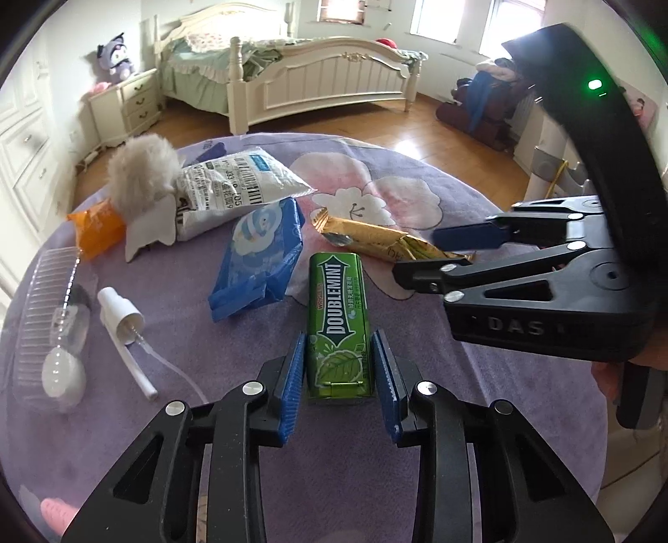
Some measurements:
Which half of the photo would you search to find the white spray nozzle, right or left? Left
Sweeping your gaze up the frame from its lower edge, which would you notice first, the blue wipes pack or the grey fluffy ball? The blue wipes pack
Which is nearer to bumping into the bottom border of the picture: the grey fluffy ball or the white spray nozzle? The white spray nozzle
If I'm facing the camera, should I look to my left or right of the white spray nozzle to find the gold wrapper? Left
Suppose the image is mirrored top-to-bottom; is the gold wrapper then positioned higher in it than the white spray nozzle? No
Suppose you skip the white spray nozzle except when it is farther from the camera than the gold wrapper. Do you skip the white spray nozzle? Yes
